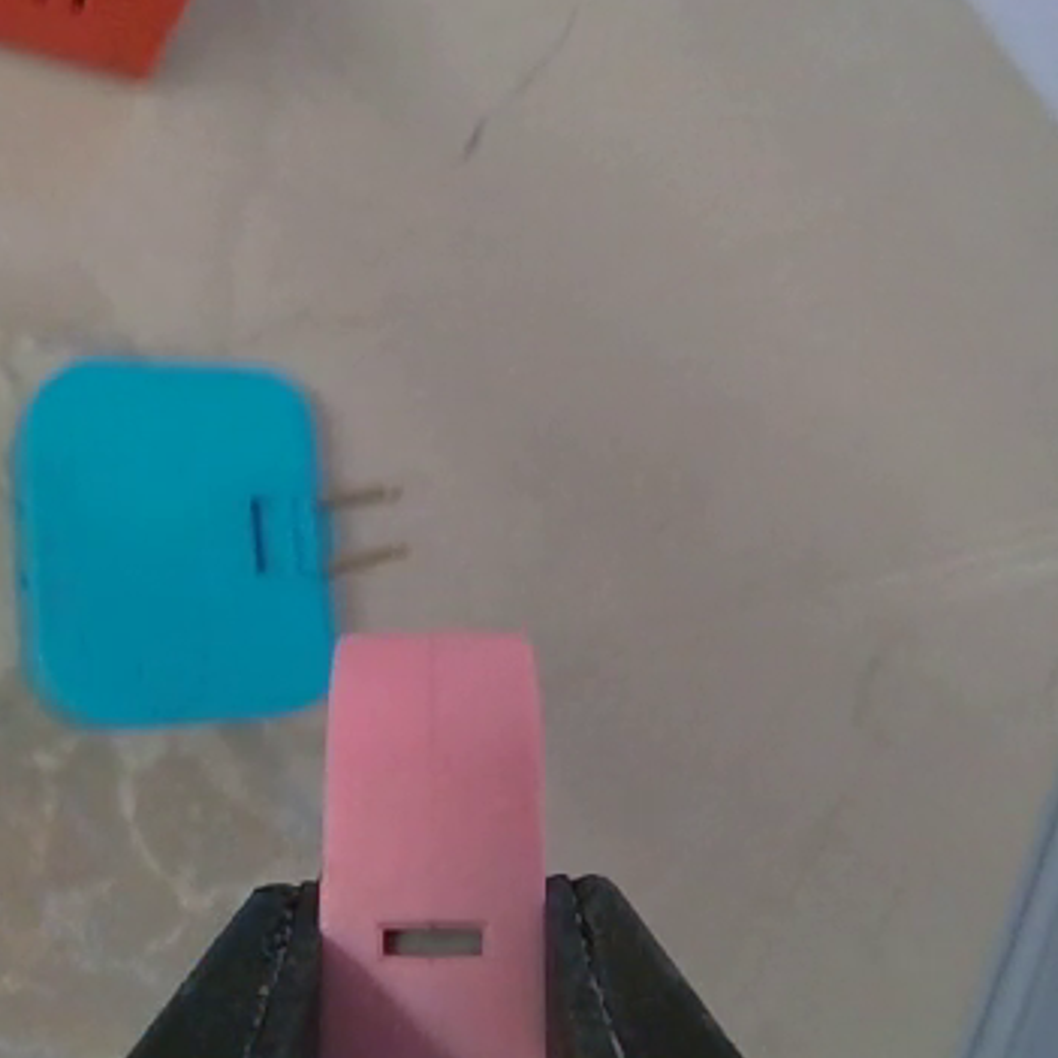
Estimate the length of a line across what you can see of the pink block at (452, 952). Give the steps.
Physical size ≈ 1.6 cm
Endpoints: (324, 952), (541, 952)
Size in the image = 541 - 324 = 217 px
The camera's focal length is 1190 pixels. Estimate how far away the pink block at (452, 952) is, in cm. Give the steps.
Distance from the camera = focal length × physical size / size in the image = 1190 × 1.6 / 217 = 8.8 cm
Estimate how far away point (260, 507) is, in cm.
21.4
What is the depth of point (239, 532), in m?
0.211
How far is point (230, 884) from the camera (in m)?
0.213
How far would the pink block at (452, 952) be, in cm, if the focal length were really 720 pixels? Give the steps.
Distance from the camera = focal length × physical size / size in the image = 720 × 1.6 / 217 = 5.3 cm
